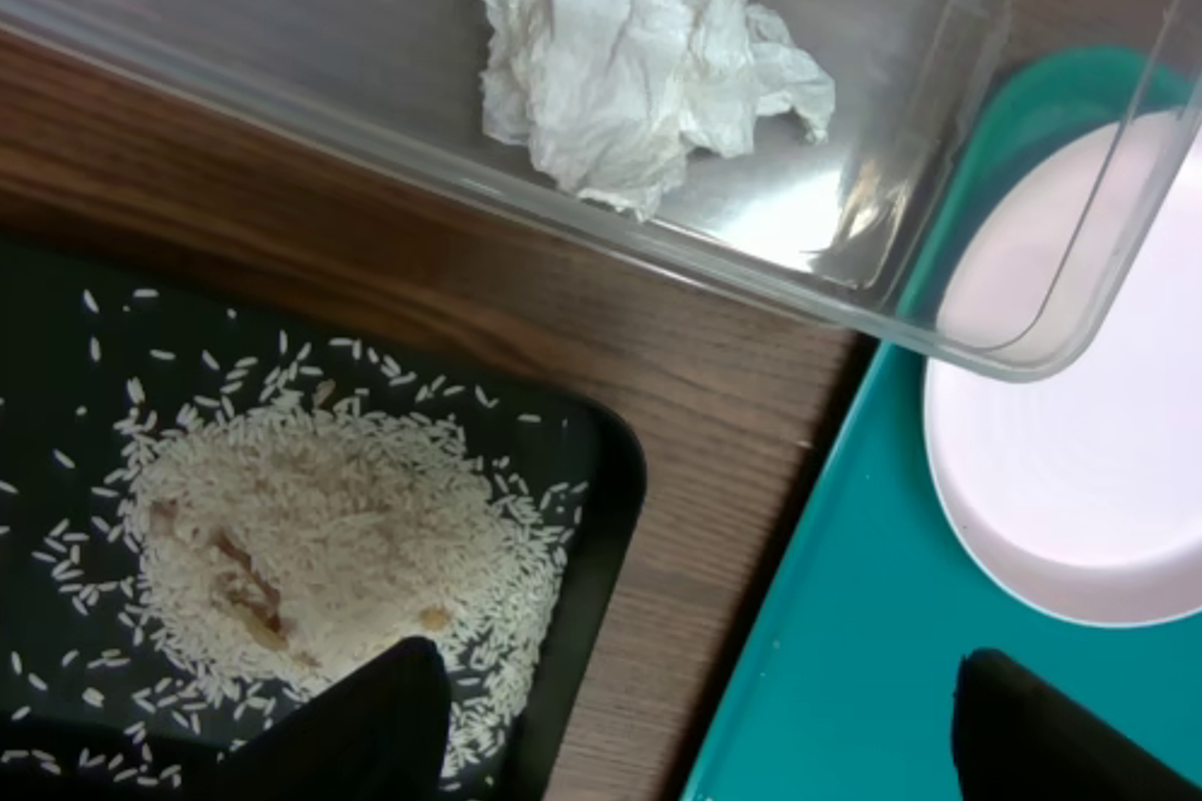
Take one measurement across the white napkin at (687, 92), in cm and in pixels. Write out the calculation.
True size ≈ 10.1 cm
Opposite edges: (486, 92), (833, 92)
Size in the image = 833 - 486 = 347 px
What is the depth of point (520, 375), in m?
0.26
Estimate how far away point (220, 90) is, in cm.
22.3
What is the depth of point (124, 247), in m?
0.23
